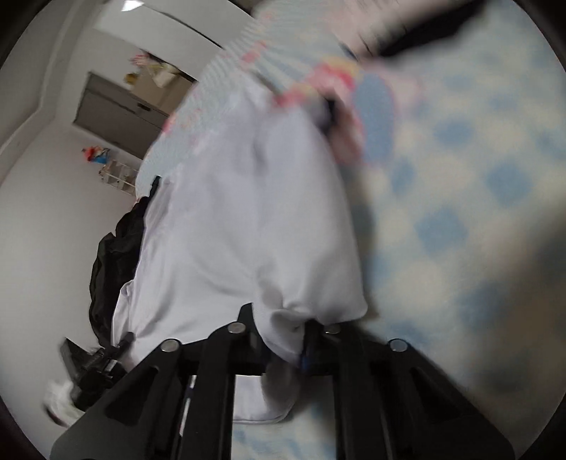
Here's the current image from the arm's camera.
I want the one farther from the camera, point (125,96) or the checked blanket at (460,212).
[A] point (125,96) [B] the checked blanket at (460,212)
A
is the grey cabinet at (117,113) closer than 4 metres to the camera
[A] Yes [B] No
A
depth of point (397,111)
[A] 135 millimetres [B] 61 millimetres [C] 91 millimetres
C
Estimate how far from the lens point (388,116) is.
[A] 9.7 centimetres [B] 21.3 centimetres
A
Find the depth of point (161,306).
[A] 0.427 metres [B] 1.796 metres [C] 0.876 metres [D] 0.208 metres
D
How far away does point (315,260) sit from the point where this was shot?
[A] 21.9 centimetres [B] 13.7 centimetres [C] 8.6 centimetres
C
